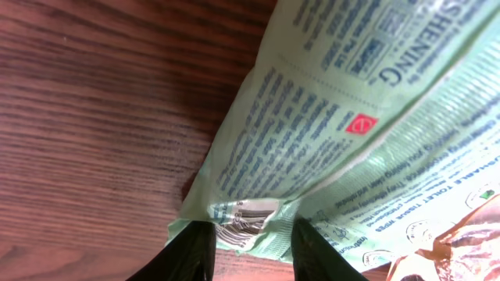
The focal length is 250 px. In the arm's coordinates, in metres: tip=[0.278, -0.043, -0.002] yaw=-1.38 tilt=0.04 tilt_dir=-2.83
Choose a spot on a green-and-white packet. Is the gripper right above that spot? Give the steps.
Green-and-white packet: pixel (356, 143)
Spot straight below the gripper: (248, 230)
Offset right in the picture ≈ 0.027 m
Offset up in the picture ≈ 0.045 m
Picture right, in the arm's axes = (cos(yaw), sin(yaw)) = (cos(-1.38), sin(-1.38)) = (0.190, -0.982)
Picture up, in the arm's axes = (-sin(yaw), cos(yaw)) = (0.982, 0.190)
Move = offset right · picture right + offset up · picture up = 0.027 · (0.190, -0.982) + 0.045 · (0.982, 0.190) = (0.049, -0.018) m
Goal = tip + move = (0.278, -0.043) + (0.049, -0.018) = (0.327, -0.061) m
Length of the move = √(0.049² + (-0.018)²) = 0.052 m
Lined up (within 0.02 m)? 0.052 ≥ 0.02, so no
